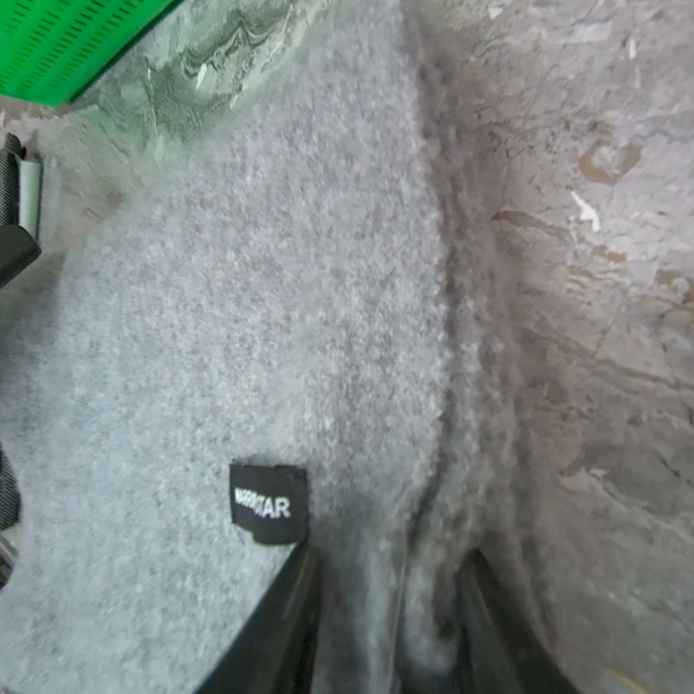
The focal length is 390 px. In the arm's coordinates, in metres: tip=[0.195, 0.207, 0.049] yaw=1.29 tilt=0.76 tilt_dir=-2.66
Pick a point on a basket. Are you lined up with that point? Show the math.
Basket: at (23, 49)
Going straight down, the gripper lands at: (396, 565)
Gap right in the image ≈ -0.271 m
Gap up in the image ≈ 0.230 m
Image right, in the arm's axes = (cos(yaw), sin(yaw)) = (cos(1.29), sin(1.29)) = (0.277, 0.961)
Image up, in the arm's axes = (-sin(yaw), cos(yaw)) = (-0.961, 0.277)
Move = gap right * image right + gap up * image up = -0.271 * (0.277, 0.961) + 0.230 * (-0.961, 0.277) = (-0.296, -0.197) m
New position = tip + move = (0.195, 0.207) + (-0.296, -0.197) = (-0.101, 0.010) m
Distance to move = sqrt((-0.296)^2 + (-0.197)^2) = 0.356 m
Lined up (within 0.02 m)? 0.356 >= 0.02, so no
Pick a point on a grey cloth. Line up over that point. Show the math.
Grey cloth: at (277, 319)
Going straight down, the gripper lands at: (396, 565)
Gap right in the image ≈ -0.037 m
Gap up in the image ≈ 0.058 m
Image right, in the arm's axes = (cos(yaw), sin(yaw)) = (cos(1.29), sin(1.29)) = (0.277, 0.961)
Image up, in the arm's axes = (-sin(yaw), cos(yaw)) = (-0.961, 0.277)
Move = gap right * image right + gap up * image up = -0.037 * (0.277, 0.961) + 0.058 * (-0.961, 0.277) = (-0.066, -0.019) m
New position = tip + move = (0.195, 0.207) + (-0.066, -0.019) = (0.129, 0.188) m
Distance to move = sqrt((-0.066)^2 + (-0.019)^2) = 0.069 m
Lined up already (within 0.02 m)? 0.069 >= 0.02, so no
